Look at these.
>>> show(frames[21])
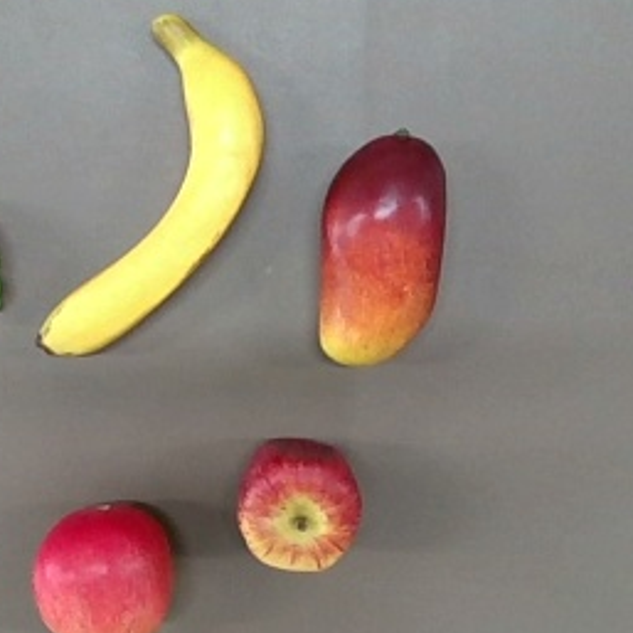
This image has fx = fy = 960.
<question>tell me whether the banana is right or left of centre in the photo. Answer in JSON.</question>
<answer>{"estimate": "left"}</answer>
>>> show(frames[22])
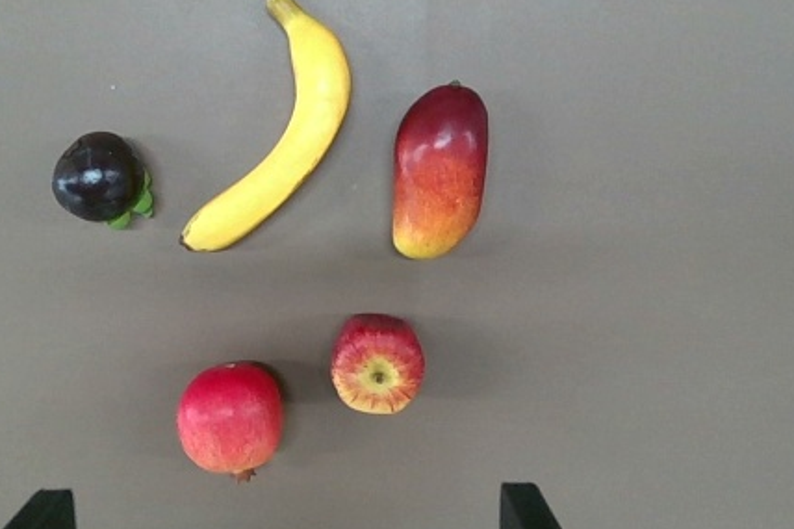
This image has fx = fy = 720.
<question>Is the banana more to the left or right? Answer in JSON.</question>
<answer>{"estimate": "left"}</answer>
